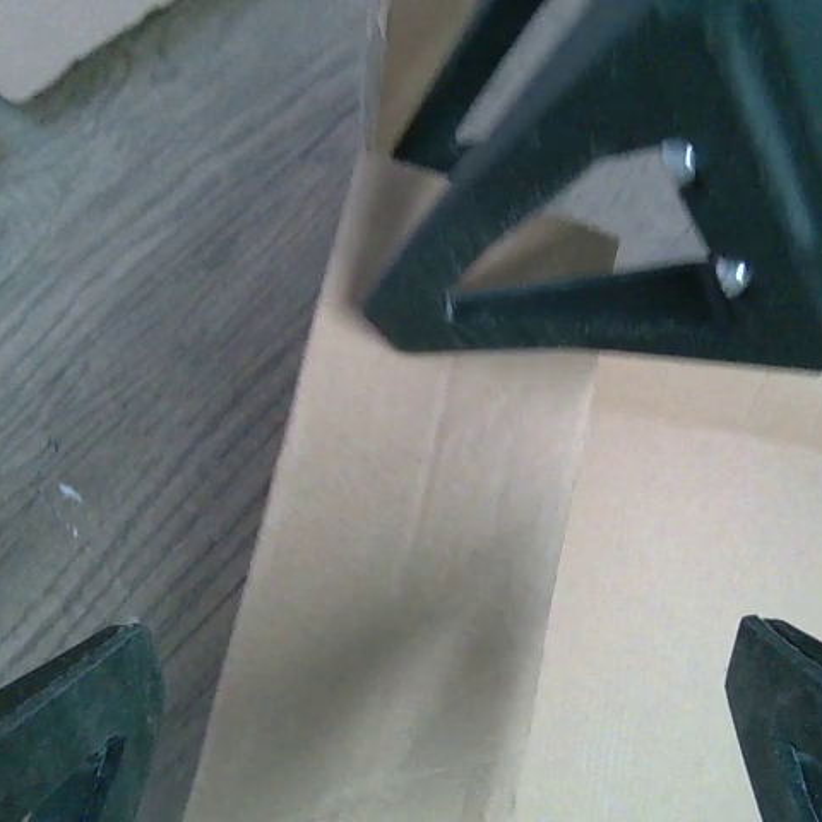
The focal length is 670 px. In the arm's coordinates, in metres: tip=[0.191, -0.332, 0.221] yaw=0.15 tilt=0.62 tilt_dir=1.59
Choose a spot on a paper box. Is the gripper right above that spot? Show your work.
Paper box: pixel (516, 552)
Going straight down, the gripper lands at: (429, 630)
Error right in the picture ≈ 0.017 m
Error up in the picture ≈ 0.015 m
Picture right, in the arm's axes = (cos(yaw), sin(yaw)) = (cos(0.15), sin(0.15)) = (0.989, 0.149)
Picture up, in the arm's axes = (-sin(yaw), cos(yaw)) = (-0.149, 0.989)
Move = error right × picture right + error up × picture up = 0.017 × (0.989, 0.149) + 0.015 × (-0.149, 0.989) = (0.015, 0.017) m
Goal = tip + move = (0.191, -0.332) + (0.015, 0.017) = (0.206, -0.315) m
Distance to move = √(0.015² + 0.017²) = 0.023 m
Lined up (within 0.02 m)? 0.023 ≥ 0.02, so no
